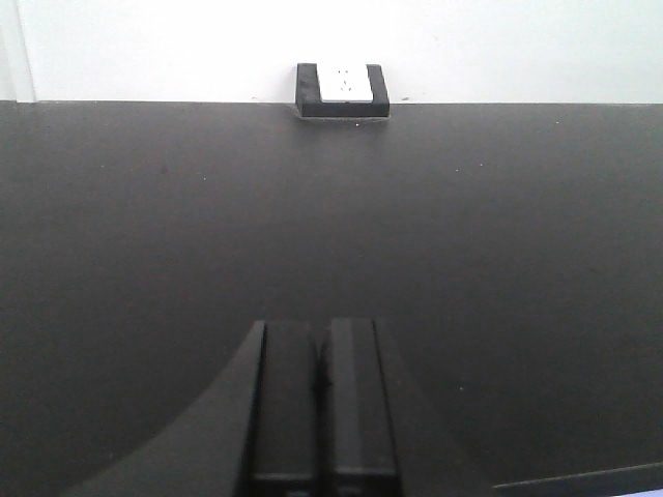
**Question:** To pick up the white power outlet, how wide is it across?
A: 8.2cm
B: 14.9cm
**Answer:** A

